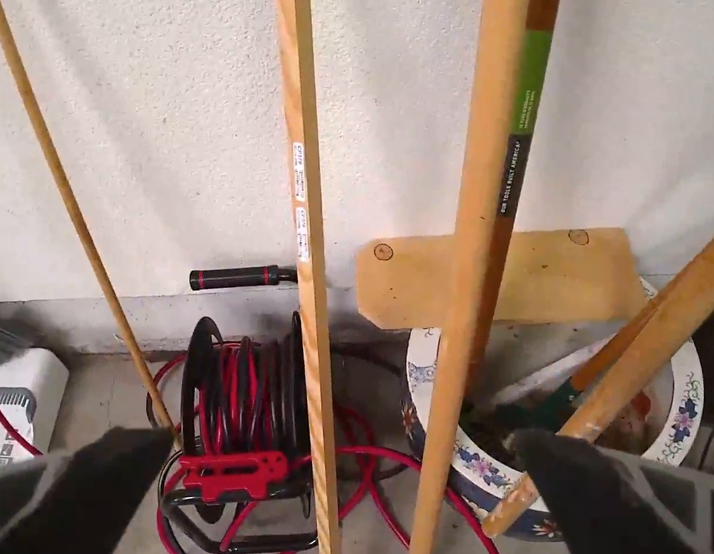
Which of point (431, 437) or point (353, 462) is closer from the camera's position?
point (431, 437)

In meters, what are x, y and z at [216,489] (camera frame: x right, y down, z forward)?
(-0.155, 0.238, 0.616)

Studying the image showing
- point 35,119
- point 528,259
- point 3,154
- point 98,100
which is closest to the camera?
point 35,119

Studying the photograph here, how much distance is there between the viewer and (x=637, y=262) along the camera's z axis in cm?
86.5

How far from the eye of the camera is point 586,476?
0.299 feet

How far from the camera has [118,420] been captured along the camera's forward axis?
1.032 metres

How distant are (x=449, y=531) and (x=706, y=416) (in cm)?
44.8

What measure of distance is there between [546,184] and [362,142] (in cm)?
25.0

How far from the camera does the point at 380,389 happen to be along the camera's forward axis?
100.1 cm

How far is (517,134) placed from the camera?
493 millimetres

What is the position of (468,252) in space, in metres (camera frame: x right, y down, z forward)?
(0.093, -0.020, 0.465)

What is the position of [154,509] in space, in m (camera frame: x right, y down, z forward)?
(-0.342, 0.393, 0.918)

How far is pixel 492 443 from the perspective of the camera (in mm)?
842

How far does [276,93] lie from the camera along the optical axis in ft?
1.986

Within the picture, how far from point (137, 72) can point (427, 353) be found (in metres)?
0.466

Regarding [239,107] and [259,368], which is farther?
[259,368]

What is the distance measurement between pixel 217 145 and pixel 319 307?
0.256 metres

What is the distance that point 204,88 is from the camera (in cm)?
59.5

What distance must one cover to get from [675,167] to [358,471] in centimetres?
65.1

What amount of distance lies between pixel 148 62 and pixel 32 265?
444mm

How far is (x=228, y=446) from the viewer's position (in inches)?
27.79

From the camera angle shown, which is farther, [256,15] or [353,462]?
[353,462]

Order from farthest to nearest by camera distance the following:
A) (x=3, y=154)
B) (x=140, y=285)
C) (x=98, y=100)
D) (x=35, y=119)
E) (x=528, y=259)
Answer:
1. (x=140, y=285)
2. (x=528, y=259)
3. (x=3, y=154)
4. (x=98, y=100)
5. (x=35, y=119)
